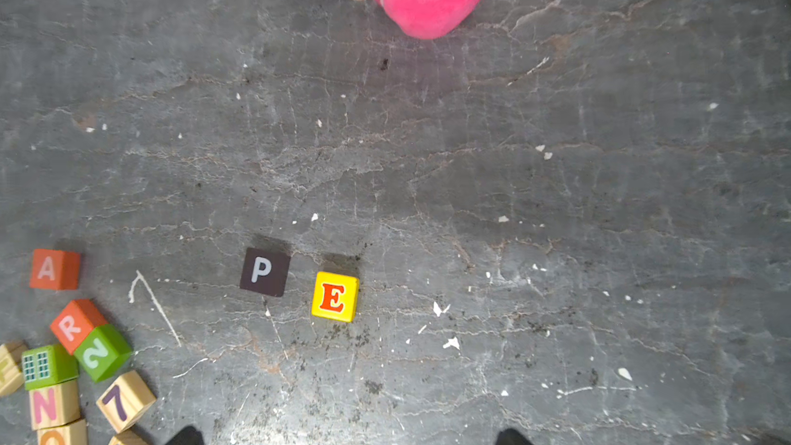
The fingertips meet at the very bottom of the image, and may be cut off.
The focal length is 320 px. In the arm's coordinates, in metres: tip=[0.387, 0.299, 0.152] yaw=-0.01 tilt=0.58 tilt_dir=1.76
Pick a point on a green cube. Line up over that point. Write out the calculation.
Green cube: at (103, 353)
Spot straight below the gripper: (379, 355)
Gap right in the picture ≈ -0.213 m
Gap up in the picture ≈ -0.003 m
Picture right, in the arm's axes = (cos(yaw), sin(yaw)) = (cos(-0.01), sin(-0.01)) = (1.000, -0.010)
Picture up, in the arm's axes = (-sin(yaw), cos(yaw)) = (0.010, 1.000)
Move = gap right × picture right + gap up × picture up = -0.213 × (1.000, -0.010) + (-0.003) × (0.010, 1.000) = (-0.213, -0.001) m
Target = tip + move = (0.387, 0.299) + (-0.213, -0.001) = (0.174, 0.298) m
Length of the move = √((-0.213)² + (-0.001)²) = 0.213 m
Already lined up (within 0.02 m)? 0.213 ≥ 0.02, so no
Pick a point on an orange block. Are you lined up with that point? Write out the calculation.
Orange block: at (81, 317)
Spot straight below the gripper: (379, 355)
Gap right in the picture ≈ -0.234 m
Gap up in the picture ≈ 0.022 m
Picture right, in the arm's axes = (cos(yaw), sin(yaw)) = (cos(-0.01), sin(-0.01)) = (1.000, -0.010)
Picture up, in the arm's axes = (-sin(yaw), cos(yaw)) = (0.010, 1.000)
Move = gap right × picture right + gap up × picture up = -0.234 × (1.000, -0.010) + 0.022 × (0.010, 1.000) = (-0.234, 0.024) m
Target = tip + move = (0.387, 0.299) + (-0.234, 0.024) = (0.153, 0.323) m
Length of the move = √((-0.234)² + 0.024²) = 0.235 m
Lined up (within 0.02 m)? 0.235 ≥ 0.02, so no
